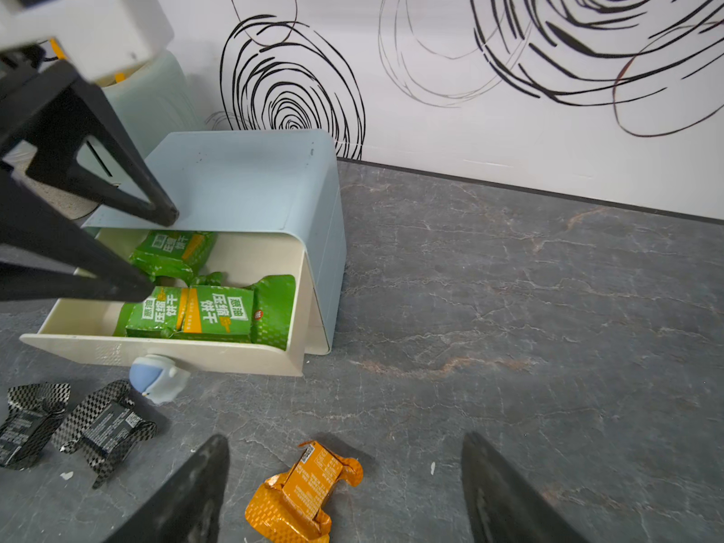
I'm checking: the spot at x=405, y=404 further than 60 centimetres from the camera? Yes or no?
No.
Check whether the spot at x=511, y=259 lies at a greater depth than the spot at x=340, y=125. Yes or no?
No.
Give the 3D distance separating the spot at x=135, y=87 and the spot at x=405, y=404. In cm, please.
Best guess: 50 centimetres.
